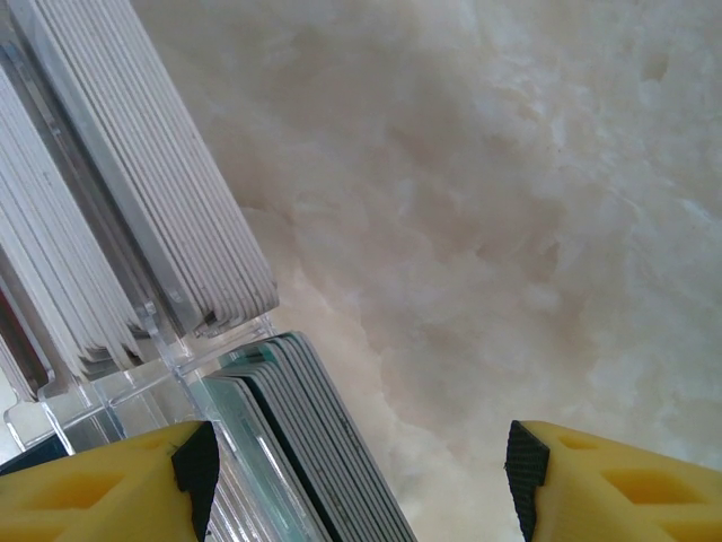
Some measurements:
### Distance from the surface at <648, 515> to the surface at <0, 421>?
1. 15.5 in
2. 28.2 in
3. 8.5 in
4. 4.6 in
3.

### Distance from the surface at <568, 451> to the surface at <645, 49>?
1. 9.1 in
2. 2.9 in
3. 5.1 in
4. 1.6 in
1.

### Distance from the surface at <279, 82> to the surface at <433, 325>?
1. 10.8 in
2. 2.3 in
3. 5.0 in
3.

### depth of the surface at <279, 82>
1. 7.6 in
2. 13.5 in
1.

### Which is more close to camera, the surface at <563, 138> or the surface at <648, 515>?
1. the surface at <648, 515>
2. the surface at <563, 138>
1.

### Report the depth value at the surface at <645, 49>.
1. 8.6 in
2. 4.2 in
1.

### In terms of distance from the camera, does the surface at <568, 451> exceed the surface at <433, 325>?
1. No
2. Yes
1.

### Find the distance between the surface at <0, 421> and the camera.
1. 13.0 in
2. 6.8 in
2.

